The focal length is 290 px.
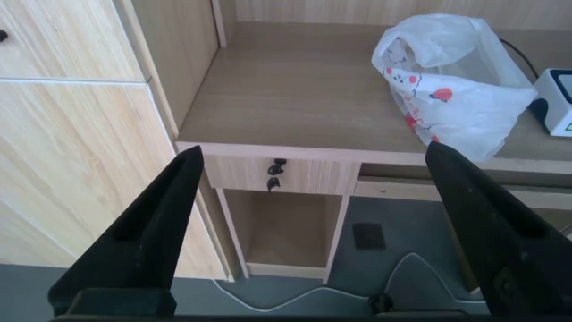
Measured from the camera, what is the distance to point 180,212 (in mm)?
104

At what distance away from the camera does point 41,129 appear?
0.51 meters

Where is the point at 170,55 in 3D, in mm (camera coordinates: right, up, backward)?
(-176, 175, -450)

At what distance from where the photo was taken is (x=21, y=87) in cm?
44.1

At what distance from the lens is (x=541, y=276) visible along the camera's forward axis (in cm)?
7.0

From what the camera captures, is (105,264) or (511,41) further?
(511,41)

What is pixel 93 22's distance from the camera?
367mm

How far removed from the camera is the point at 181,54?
1.599 ft

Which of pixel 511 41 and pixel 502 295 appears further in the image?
pixel 511 41

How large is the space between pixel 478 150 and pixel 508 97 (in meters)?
0.09

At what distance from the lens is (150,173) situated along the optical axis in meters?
0.58

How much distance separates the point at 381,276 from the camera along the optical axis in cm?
98.9

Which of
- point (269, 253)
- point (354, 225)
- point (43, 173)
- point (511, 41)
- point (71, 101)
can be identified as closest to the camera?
point (71, 101)

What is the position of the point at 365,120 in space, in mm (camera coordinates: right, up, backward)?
(145, 86, -527)

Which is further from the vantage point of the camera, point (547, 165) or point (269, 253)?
point (269, 253)

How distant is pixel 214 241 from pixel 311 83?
1.598 ft

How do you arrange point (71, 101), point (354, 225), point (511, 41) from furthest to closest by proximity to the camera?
point (354, 225)
point (511, 41)
point (71, 101)

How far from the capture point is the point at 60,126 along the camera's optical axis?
499mm

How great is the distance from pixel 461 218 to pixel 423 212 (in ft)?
3.70

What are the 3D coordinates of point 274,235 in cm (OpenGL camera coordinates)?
(-3.3, -22.5, -99.1)

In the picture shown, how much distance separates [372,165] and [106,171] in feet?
1.71

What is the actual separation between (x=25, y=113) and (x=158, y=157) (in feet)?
0.70

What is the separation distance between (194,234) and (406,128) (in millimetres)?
573
